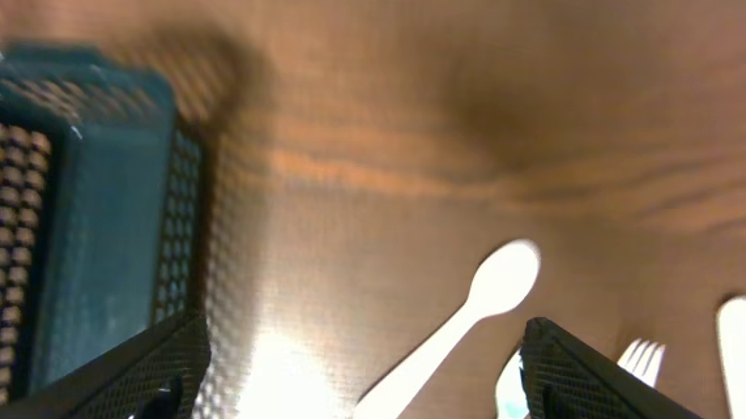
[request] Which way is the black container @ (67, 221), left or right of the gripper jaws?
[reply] left
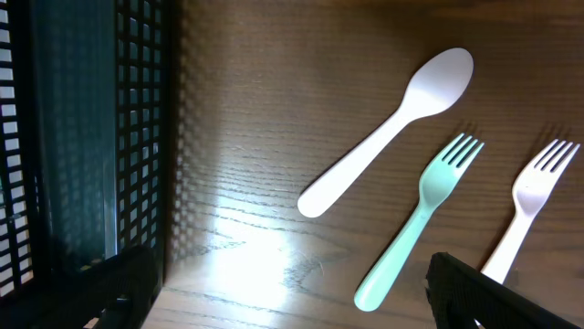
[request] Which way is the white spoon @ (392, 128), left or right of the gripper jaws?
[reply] right
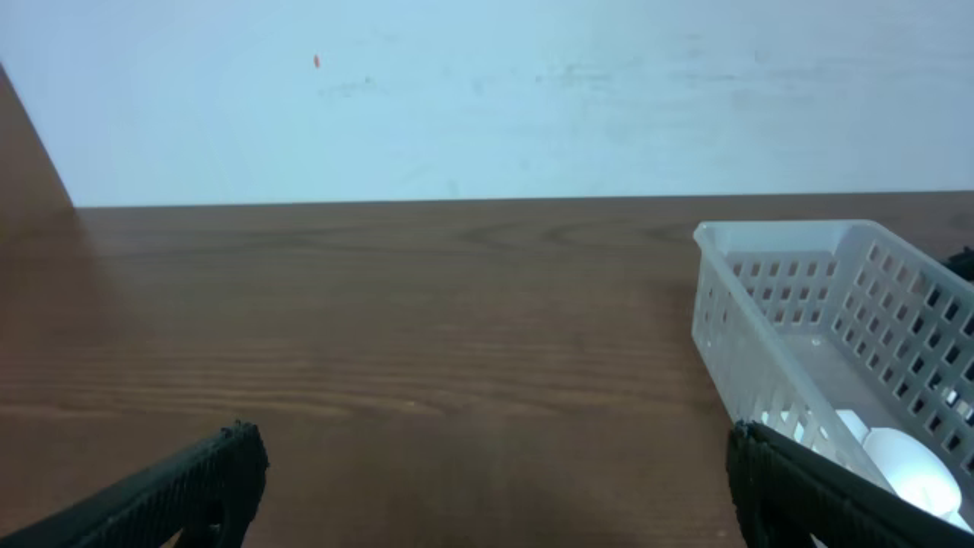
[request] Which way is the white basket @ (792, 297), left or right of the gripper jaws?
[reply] right
